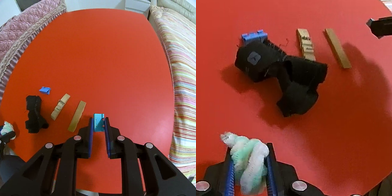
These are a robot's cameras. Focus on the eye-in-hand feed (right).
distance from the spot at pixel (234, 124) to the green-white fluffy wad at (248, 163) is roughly 6.9cm
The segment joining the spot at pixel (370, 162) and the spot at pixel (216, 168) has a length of 15.4cm.
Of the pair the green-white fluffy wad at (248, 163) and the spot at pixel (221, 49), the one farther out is the spot at pixel (221, 49).
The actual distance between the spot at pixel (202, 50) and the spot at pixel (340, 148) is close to 17.3cm.
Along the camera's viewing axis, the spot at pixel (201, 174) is 13.3cm out.
